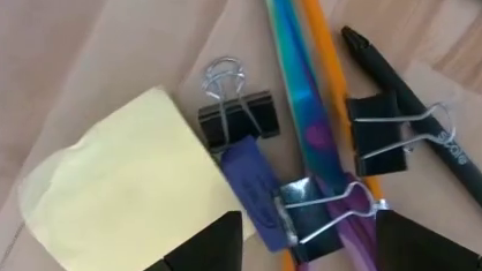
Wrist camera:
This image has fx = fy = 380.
Question: In a frame centered on the small binder clip seen at (241,117) with image x pointing right, is the x coordinate of the black binder clip seen at (382,149) negative or positive?
Answer: positive

Question: A person faces the camera. To push the small binder clip seen at (241,117) toward the black binder clip seen at (382,149), which way should they slide it, their left or right?
Answer: left

